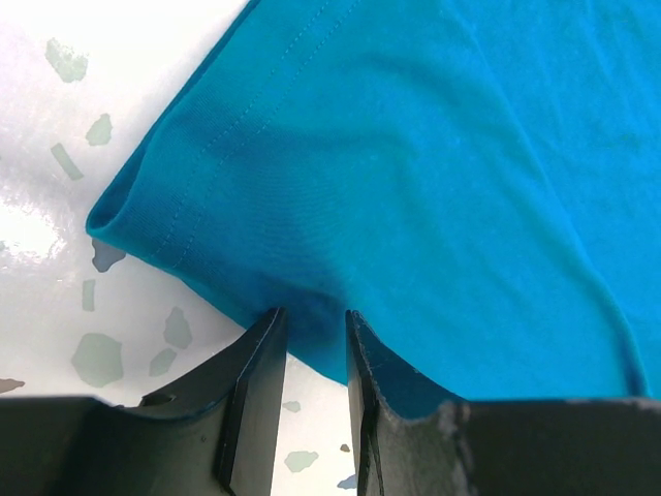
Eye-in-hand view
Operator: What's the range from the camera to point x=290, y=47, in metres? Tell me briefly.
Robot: Point x=290, y=47 appears at a camera distance of 0.126 metres.
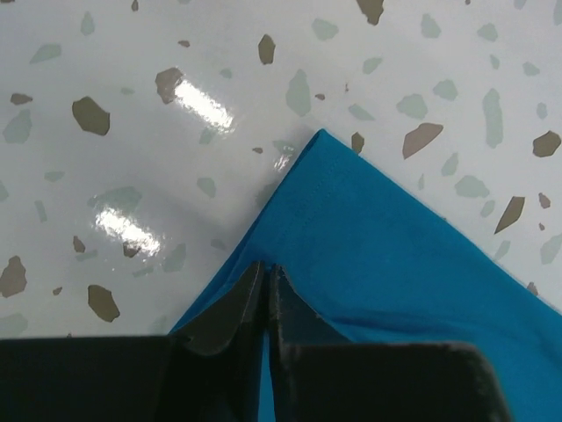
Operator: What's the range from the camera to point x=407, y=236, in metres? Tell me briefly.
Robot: Point x=407, y=236 appears at a camera distance of 0.186 metres.
